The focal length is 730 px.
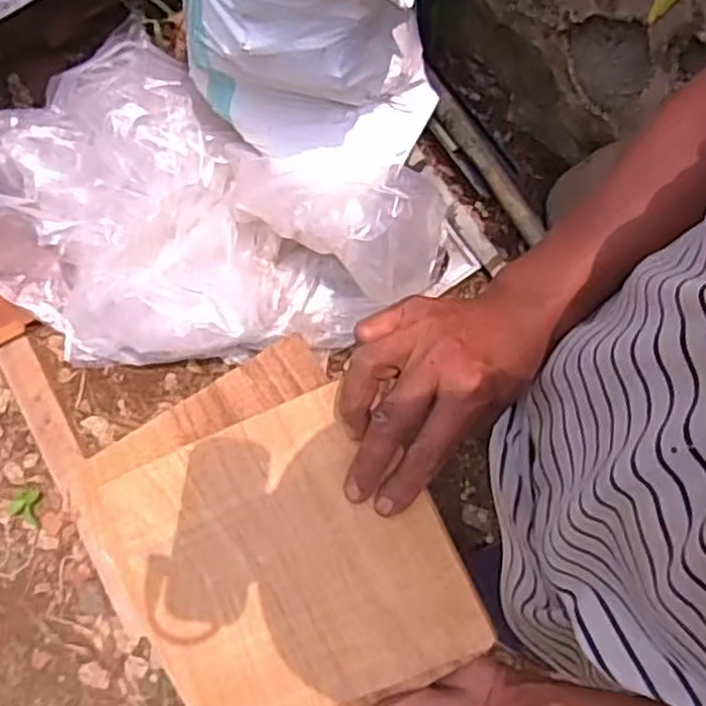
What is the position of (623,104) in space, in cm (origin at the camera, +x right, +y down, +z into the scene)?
(45.1, -41.5, 118.2)

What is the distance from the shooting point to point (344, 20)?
1.078 meters

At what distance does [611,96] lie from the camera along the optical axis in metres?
1.197

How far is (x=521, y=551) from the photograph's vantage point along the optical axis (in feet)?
1.875

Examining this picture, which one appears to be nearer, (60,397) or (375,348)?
(375,348)

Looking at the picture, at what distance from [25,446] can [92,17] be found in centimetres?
84.2

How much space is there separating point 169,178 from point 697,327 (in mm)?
1183

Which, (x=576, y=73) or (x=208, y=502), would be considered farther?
(x=576, y=73)

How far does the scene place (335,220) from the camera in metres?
1.263

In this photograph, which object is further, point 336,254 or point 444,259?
point 444,259

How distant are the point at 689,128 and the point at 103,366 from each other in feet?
4.026

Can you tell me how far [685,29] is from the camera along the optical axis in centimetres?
96.9

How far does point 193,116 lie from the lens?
1331 mm

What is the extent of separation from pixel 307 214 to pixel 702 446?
1053mm

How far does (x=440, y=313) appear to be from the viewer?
417 mm

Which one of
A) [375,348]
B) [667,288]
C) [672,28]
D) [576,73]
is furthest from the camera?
[576,73]

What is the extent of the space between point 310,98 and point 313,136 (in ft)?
0.286

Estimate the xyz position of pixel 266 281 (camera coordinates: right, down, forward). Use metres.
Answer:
(-0.167, -0.141, 1.410)

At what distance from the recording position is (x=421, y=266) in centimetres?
137.5

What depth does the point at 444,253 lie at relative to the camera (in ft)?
4.710

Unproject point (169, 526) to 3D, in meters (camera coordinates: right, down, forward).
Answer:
(-0.112, 0.106, 0.456)

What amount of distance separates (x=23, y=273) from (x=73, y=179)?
205 millimetres

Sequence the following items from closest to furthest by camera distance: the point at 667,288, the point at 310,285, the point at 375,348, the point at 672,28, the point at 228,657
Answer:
the point at 667,288 → the point at 375,348 → the point at 228,657 → the point at 672,28 → the point at 310,285
